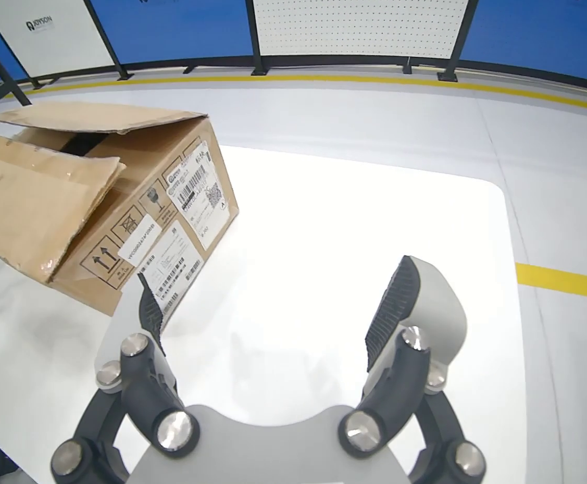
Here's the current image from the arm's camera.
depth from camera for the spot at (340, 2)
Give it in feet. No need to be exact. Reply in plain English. That's 6 feet.
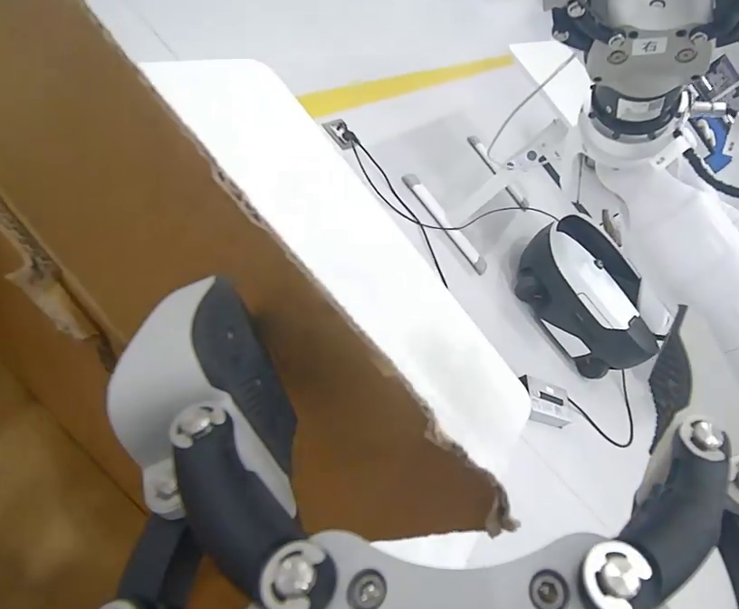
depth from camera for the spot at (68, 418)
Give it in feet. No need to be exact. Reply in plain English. That's 1 foot.
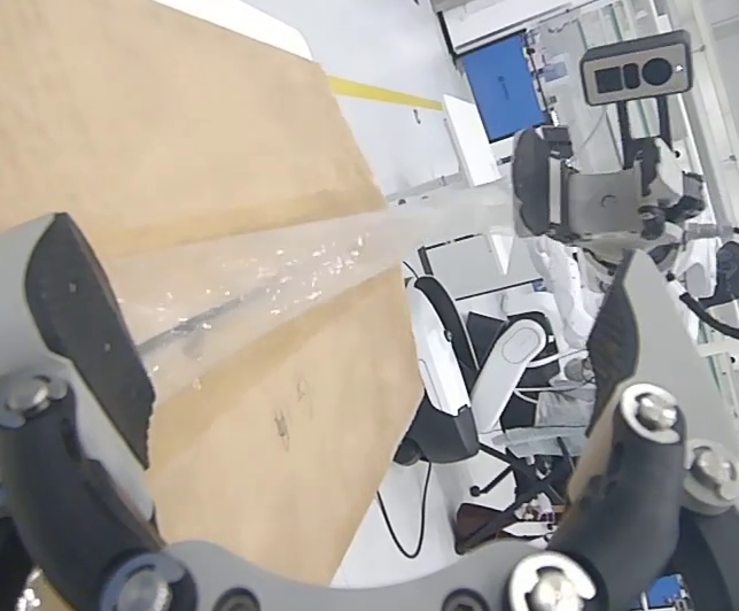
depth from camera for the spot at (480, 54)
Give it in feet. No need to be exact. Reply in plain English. That's 18 feet.
